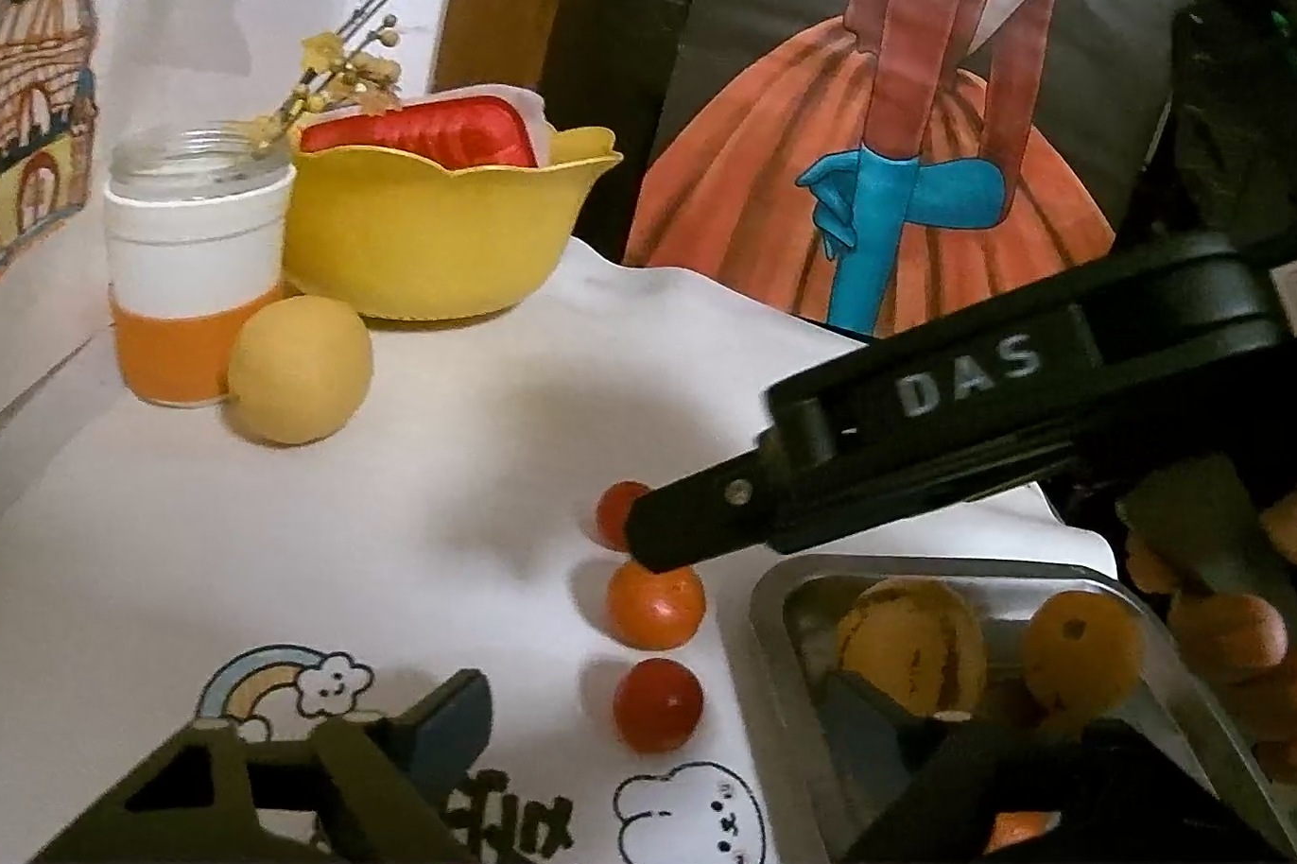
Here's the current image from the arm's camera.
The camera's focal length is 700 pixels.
**Which side edge of the image, left or right, would the yellow round fruit near (912, 634) reach first if pushed sideways along the shortest route out?**
Right.

**If a vertical line is drawn on the image halfway between the red fruit near (660, 699) and the big yellow-green fruit near (302, 357), is the big yellow-green fruit near (302, 357) to its left or right?**
Left.

**To drag the yellow bowl near (392, 233) away from the centre of the photo, which way should it be pulled, left or right?**
Left.

**Someone told to hand over the right one of the yellow round fruit near (912, 634) and the big yellow-green fruit near (302, 357), as seen in this photo, gives the yellow round fruit near (912, 634). Was that wrong?**
No.

**Which should you avoid if you want the larger object, the big yellow-green fruit near (302, 357) or the red fruit near (660, 699)?**
The red fruit.

**When carrying the red fruit near (660, 699) past obstacles, does the arm need less clearance than with the big yellow-green fruit near (302, 357)?**
Yes.

